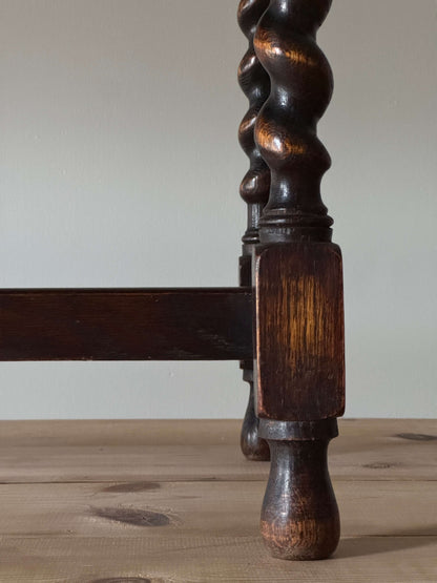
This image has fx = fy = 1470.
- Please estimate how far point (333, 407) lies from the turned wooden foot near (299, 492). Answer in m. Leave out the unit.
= 0.050
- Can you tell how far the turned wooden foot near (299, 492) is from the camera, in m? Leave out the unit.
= 0.798
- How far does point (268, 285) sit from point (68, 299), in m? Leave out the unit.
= 0.117
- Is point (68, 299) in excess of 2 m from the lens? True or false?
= False
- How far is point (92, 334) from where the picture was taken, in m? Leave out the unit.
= 0.838
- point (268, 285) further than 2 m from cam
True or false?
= False
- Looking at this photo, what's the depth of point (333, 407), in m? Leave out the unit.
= 0.805
